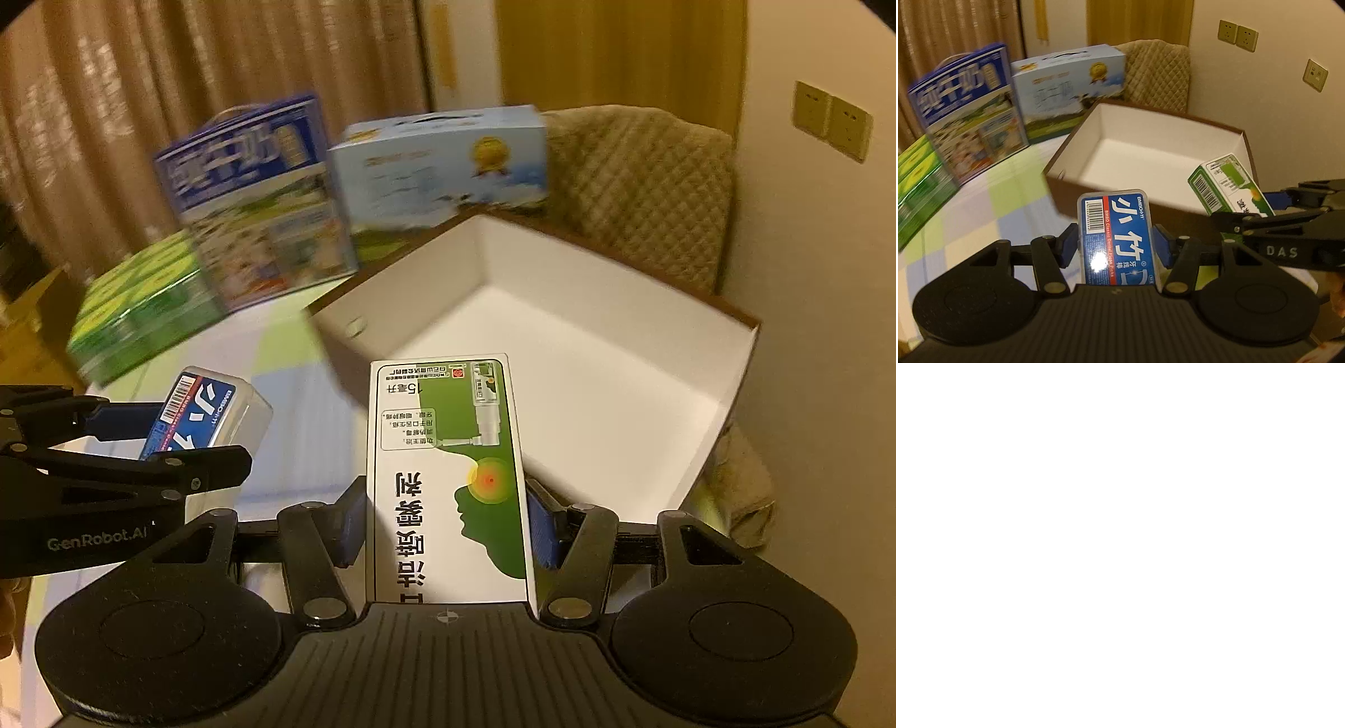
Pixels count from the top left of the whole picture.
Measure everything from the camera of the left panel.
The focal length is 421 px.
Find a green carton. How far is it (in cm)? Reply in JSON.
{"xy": [448, 481], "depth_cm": 12.1}
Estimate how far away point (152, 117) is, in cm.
95.8
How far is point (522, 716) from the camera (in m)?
0.04
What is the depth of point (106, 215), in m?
1.16
